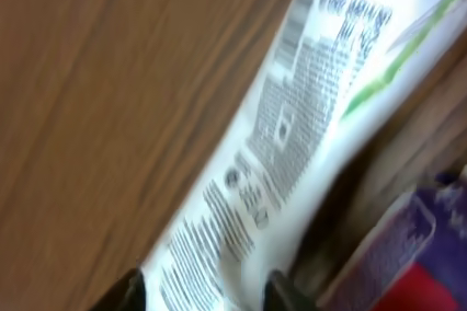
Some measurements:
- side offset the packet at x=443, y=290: 0.05 m to the right.
